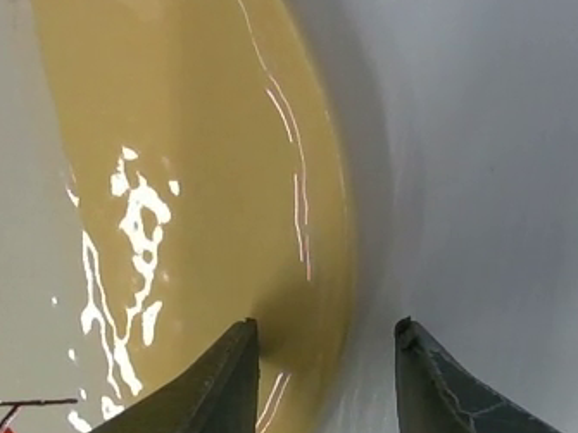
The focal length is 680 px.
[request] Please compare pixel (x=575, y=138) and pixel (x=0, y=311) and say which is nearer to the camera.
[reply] Pixel (x=575, y=138)
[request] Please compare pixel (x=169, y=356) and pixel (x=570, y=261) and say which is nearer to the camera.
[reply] Pixel (x=570, y=261)
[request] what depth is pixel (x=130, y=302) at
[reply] ~0.162 meters
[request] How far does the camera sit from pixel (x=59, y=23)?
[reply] ~0.150 meters
